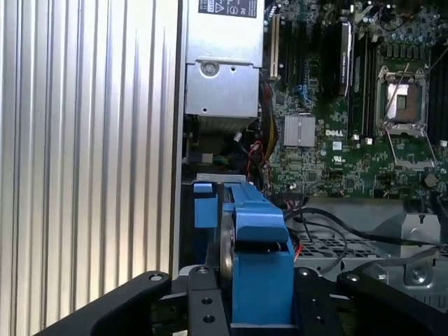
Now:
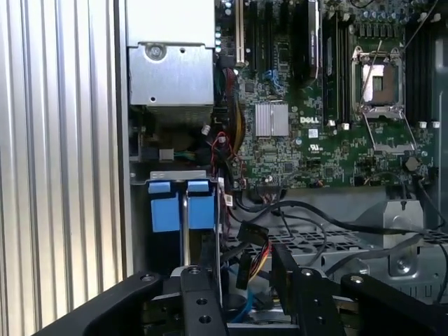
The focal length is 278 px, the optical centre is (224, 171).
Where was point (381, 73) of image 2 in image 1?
[405, 92]
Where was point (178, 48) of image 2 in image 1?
[229, 66]
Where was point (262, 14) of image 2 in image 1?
[296, 32]
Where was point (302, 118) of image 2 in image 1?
[327, 131]
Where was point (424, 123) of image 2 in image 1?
[445, 142]
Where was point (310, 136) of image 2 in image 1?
[334, 148]
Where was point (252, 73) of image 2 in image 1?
[283, 87]
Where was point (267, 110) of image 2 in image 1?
[295, 121]
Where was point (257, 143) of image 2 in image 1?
[284, 152]
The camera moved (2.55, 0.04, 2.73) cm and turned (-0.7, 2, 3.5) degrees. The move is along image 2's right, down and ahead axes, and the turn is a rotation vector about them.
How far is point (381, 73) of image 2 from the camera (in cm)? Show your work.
Same point in image 1: (405, 92)
Lens distortion: small
Without the rotation = (405, 92) rotated by (0.7, -2, -3.5) degrees = (387, 80)
Disparity in y = 80 - 73 = 7 px, too small to triangulate
Depth: about 38.1 cm
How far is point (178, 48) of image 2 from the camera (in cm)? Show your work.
Same point in image 1: (229, 66)
Lens distortion: small
Without the rotation = (229, 66) rotated by (0.7, -2, -3.5) degrees = (213, 62)
Disparity in x = 213 - 178 = 35 px
Pixels from centre = 213 - 224 = -11 px
Depth = (focal length * move right - pixels from centre * move ahead) / disparity = (278 * 2.55 - (-11) * 2.73) / 35 = (708.9 - (-30.03)) / 35 = 738.93 / 35 = 21.1 cm
